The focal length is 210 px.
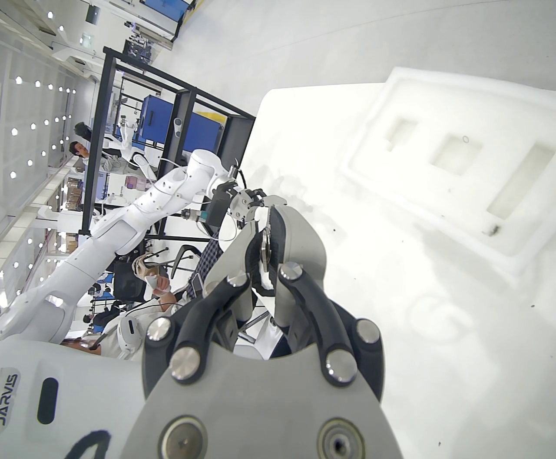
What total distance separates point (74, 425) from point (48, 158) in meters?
7.291

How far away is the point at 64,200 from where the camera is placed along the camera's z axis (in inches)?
188.47

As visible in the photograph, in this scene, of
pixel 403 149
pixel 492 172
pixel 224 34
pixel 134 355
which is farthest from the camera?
pixel 224 34

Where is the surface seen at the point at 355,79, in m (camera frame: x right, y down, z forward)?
(0.486, -0.809, 1.149)

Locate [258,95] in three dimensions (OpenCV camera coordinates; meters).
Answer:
(-0.120, -1.167, 1.915)

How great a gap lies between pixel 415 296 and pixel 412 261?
5.7 centimetres

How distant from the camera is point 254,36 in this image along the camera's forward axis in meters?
2.117

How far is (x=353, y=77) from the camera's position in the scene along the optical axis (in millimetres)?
1159

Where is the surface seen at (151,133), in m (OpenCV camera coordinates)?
(-1.134, -0.825, 1.938)

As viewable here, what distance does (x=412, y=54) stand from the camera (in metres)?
0.913

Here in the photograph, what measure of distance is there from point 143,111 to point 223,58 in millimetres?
1476

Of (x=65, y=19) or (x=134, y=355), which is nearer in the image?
(x=134, y=355)

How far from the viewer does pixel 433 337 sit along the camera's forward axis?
29.6 cm

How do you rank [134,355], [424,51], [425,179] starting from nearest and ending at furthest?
[425,179] → [134,355] → [424,51]

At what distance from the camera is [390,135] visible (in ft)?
1.155

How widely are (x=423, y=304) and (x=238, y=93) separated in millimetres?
2521

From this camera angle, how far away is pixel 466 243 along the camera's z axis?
0.253 meters

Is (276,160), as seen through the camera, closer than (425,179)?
No

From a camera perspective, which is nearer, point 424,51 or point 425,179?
point 425,179

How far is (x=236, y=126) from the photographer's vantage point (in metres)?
1.290

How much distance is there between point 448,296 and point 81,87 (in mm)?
7843

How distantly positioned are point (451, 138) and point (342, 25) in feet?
4.922

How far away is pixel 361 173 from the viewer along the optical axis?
14.89 inches
